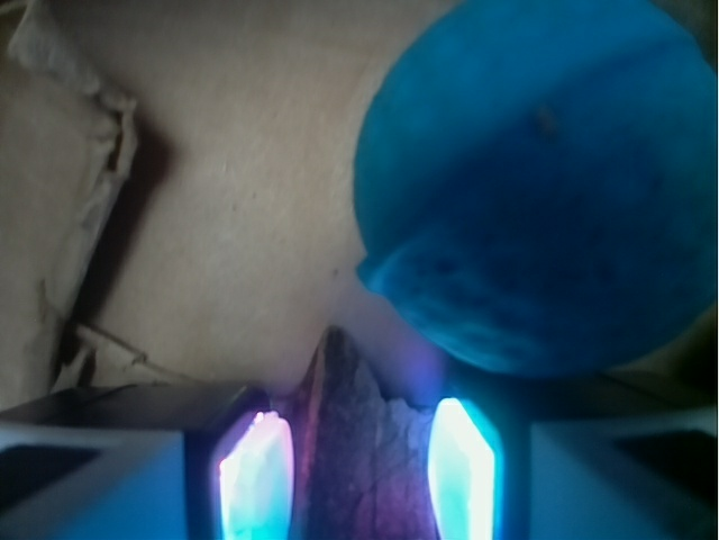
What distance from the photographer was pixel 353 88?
58 mm

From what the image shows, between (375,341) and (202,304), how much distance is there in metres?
0.029

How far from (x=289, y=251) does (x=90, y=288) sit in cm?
3.5

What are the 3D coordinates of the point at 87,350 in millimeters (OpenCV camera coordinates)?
(-44, 13, 61)

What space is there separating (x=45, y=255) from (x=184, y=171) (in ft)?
0.092

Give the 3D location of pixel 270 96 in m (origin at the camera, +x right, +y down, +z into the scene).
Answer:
(-0.012, -0.029, 0.059)

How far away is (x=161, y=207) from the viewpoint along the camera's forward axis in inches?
2.38

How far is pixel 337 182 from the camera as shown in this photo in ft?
0.194

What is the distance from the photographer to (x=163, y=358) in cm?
6.1

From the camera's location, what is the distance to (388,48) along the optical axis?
0.058m

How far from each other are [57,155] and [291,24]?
0.045 metres

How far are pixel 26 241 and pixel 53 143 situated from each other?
17mm

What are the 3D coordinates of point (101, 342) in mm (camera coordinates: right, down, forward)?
(-41, 11, 61)

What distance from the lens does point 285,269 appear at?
60 millimetres

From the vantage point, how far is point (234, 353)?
6.0 cm

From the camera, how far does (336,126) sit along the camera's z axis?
59 millimetres

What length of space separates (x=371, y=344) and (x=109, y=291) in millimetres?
45

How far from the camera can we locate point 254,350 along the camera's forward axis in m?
0.060
